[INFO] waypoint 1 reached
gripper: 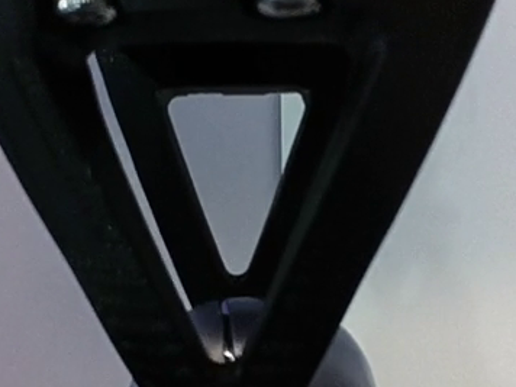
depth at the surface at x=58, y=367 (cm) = 45.6
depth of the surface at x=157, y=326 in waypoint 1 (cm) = 6.1
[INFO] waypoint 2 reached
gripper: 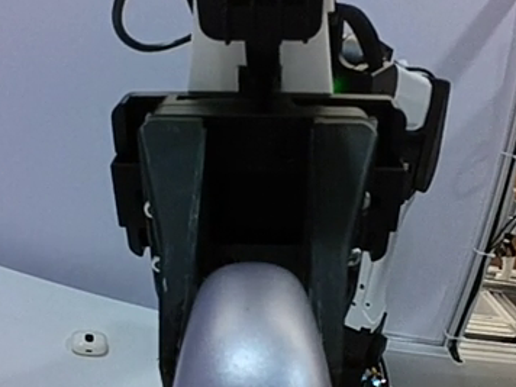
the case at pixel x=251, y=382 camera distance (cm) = 6.9
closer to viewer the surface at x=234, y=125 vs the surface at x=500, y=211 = surface at x=234, y=125
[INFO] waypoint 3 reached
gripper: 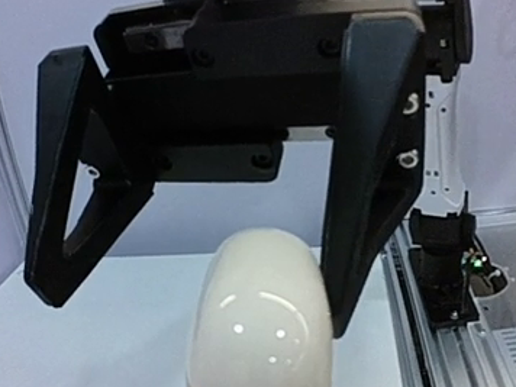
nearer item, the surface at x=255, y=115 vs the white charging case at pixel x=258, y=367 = white charging case at pixel x=258, y=367
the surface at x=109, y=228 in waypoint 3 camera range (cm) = 16.0
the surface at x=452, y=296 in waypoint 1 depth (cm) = 41.1
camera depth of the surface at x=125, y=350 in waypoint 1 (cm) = 6.3
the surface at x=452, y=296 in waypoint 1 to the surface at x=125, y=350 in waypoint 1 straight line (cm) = 40.4
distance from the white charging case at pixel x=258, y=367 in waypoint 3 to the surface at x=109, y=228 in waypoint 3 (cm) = 10.7
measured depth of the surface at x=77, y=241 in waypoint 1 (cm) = 5.5
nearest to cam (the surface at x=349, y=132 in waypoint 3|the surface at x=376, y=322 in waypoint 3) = surface at x=349, y=132 in waypoint 3
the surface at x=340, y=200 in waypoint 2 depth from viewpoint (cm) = 12.8
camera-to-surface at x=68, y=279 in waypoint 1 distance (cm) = 48.2
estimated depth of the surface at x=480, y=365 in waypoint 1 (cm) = 37.5
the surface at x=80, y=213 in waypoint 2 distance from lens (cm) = 86.2
